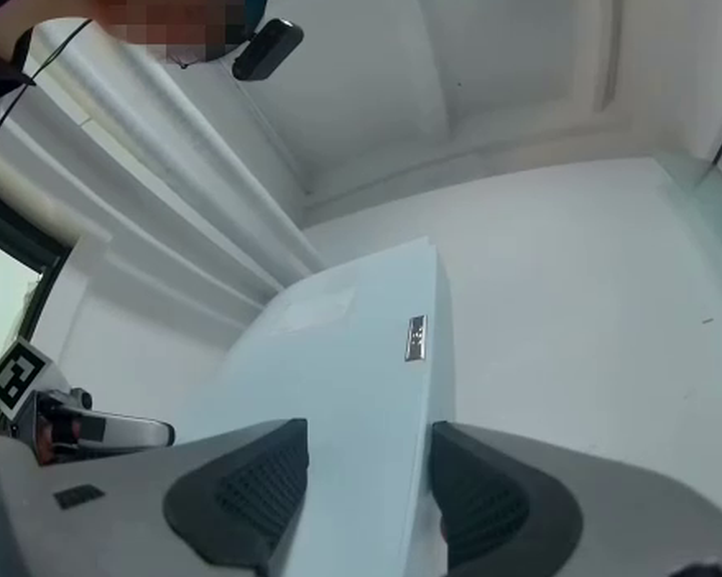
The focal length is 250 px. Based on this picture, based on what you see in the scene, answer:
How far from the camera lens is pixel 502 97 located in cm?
154.0

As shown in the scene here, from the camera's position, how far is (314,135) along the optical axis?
5.792ft

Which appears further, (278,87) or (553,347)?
(278,87)

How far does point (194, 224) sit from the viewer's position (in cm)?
95.3

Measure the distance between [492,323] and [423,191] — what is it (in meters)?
1.09

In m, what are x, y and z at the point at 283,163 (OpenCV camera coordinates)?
(-0.610, -0.999, 1.830)

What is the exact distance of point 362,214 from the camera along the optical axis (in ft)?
4.92

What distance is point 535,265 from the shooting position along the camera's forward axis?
95.5 centimetres

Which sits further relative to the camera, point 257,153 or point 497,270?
point 257,153

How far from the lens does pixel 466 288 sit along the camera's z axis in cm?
103.6

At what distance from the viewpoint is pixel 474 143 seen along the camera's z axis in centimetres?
162.1

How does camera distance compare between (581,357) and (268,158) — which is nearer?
(581,357)

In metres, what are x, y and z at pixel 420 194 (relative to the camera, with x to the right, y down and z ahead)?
(0.346, -0.553, 1.400)

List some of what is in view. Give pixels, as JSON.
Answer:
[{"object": "tag", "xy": [415, 339]}]

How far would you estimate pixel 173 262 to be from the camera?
95.3 centimetres

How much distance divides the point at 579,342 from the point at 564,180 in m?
0.90

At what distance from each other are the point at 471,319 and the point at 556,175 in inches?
39.21

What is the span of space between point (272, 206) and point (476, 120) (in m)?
1.79
